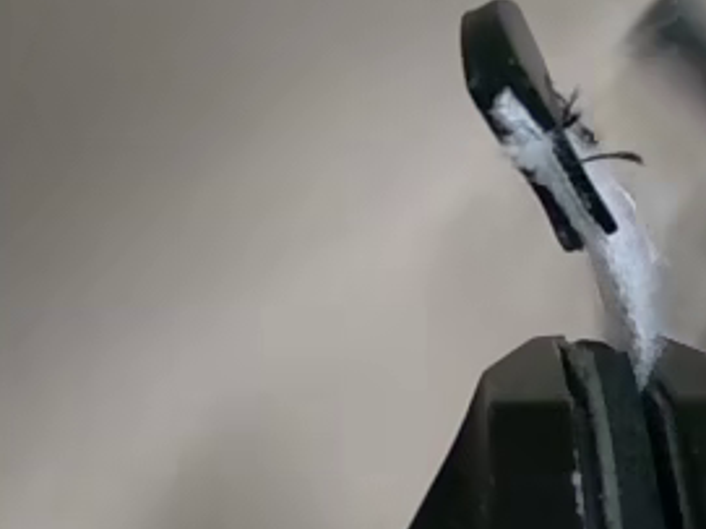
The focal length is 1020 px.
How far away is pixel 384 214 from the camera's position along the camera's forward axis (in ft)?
0.467

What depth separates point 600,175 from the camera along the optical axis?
0.084 m

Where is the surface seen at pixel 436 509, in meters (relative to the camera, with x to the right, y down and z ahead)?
(0.006, 0.017, 0.068)

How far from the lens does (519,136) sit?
0.081 meters

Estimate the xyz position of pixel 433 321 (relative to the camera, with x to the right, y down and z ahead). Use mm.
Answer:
(12, 8, 145)

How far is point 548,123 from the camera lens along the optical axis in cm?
8.1

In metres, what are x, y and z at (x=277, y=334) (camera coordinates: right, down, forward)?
(-0.009, 0.009, 0.125)

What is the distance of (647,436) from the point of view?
0.070 metres

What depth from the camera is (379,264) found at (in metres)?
0.140

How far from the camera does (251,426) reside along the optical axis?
0.392ft

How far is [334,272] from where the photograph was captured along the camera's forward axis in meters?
0.134

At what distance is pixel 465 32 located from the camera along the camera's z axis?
0.088 metres
